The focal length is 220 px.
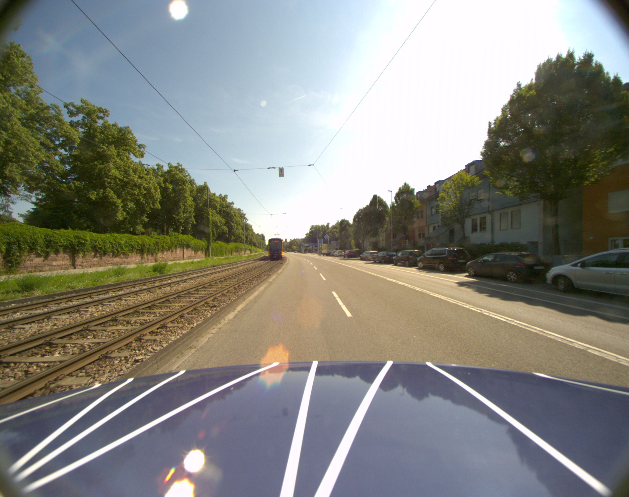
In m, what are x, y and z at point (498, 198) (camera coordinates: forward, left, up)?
(19.95, -16.46, 4.70)

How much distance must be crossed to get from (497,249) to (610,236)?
5.28 metres

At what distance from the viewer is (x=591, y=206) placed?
14.0 meters

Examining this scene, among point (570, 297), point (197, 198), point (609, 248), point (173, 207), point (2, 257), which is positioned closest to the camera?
point (570, 297)

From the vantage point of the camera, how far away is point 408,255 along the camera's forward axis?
21.0m

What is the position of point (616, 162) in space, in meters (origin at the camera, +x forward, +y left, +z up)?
(10.64, -14.51, 4.26)

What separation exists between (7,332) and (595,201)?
26.0 metres

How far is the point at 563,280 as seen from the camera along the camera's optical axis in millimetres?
8583

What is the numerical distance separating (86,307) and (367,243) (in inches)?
2236

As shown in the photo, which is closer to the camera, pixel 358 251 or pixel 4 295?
pixel 4 295

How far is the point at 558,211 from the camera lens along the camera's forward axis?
1320 cm

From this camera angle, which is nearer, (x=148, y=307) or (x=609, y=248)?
(x=148, y=307)

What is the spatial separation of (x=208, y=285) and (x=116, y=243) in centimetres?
1513

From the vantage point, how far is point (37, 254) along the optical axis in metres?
13.6

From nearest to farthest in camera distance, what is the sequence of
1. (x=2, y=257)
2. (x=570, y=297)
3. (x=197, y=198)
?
(x=570, y=297)
(x=2, y=257)
(x=197, y=198)

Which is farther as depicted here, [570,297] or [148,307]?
[570,297]

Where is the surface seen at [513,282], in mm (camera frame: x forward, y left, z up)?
(10663, -9548, -1535)

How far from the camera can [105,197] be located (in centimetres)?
1914

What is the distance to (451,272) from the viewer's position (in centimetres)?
1633

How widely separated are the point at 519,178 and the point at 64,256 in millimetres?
29810

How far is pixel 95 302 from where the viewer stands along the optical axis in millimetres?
7512

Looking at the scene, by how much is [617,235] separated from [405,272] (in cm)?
1175

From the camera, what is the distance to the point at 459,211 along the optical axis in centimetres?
2444
